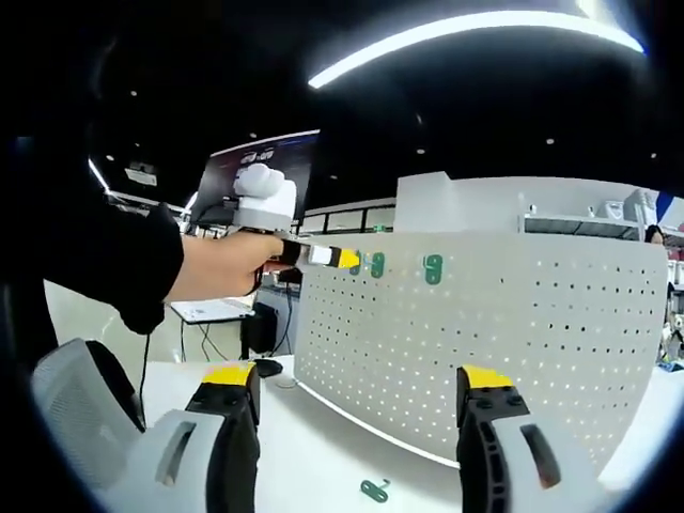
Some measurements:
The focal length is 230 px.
What's the range from the camera to the counter at (321, 449)? Answer in a sentence. The depth of the counter at (321, 449) is 270 mm.
depth of point (451, 400)
Answer in a sentence. Judging by eye, point (451, 400) is 264 mm from the camera.
Report the depth value at point (419, 120). Answer in a sentence. From where the picture was taken, point (419, 120) is about 2050 mm away.
Who's farther from the camera here, point (374, 123) or point (445, 341)? Answer in a sentence. As for point (374, 123) and point (445, 341), the farther away is point (374, 123).
Report the depth value at point (512, 376). Answer in a sentence. The camera is separated from point (512, 376) by 215 mm.
what depth is point (300, 167) at
Answer in a sentence. In camera coordinates, point (300, 167) has a depth of 669 mm.
how about point (359, 200), is it farther than 2000 mm from the camera
Write 1 for yes and 0 for no. 1
